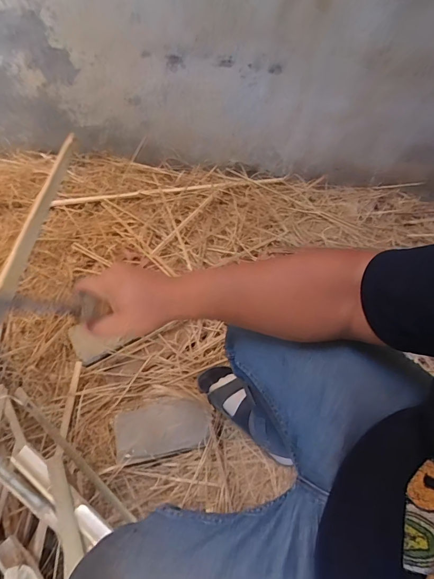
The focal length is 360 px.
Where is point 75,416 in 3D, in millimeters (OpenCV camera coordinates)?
(-315, 284, 801)

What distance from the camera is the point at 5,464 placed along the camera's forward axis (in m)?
0.68

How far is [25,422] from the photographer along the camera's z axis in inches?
30.75

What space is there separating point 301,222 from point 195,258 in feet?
1.32

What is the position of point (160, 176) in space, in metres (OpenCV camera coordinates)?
(-0.190, -0.377, 1.199)

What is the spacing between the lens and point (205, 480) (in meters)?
0.73

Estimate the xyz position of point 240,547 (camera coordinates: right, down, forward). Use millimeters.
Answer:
(25, 273, 380)

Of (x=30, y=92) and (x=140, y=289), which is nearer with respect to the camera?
(x=140, y=289)

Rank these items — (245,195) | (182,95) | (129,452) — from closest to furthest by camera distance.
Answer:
(129,452)
(182,95)
(245,195)

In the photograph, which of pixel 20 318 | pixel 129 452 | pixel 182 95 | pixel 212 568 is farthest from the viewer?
pixel 182 95

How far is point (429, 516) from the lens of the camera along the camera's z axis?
0.864 ft

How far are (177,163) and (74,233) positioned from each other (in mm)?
437

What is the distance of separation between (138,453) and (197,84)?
0.97 metres

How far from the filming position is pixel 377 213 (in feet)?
3.92

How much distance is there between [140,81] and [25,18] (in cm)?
30.2

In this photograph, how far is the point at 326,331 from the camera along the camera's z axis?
1.353 ft

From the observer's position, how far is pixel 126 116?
1.13 m

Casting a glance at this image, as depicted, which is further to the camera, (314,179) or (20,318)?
(314,179)

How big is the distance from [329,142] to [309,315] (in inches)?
42.21

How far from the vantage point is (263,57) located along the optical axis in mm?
932

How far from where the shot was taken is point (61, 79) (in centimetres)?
102.8

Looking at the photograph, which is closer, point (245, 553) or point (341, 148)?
point (245, 553)

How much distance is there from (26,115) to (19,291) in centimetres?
58.1
